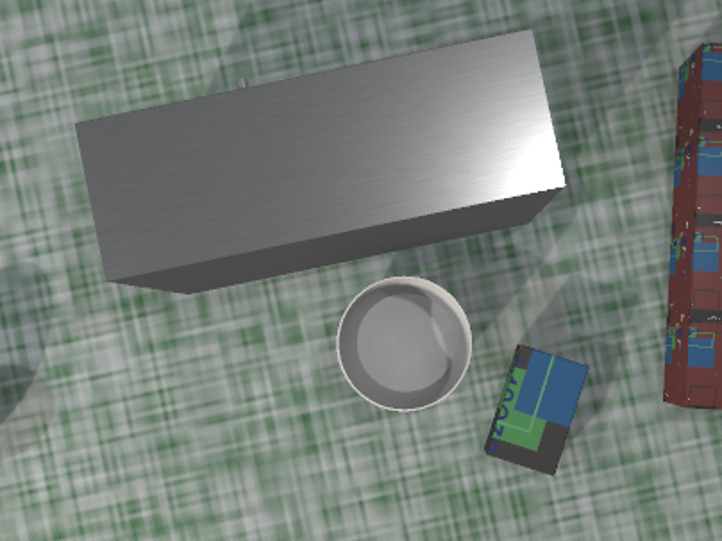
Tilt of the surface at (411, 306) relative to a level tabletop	0°
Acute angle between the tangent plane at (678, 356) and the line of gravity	0°
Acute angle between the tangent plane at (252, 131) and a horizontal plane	0°
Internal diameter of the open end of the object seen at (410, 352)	7 cm
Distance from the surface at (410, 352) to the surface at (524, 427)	8 cm
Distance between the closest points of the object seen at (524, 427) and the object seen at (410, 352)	3 cm
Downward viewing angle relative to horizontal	84°
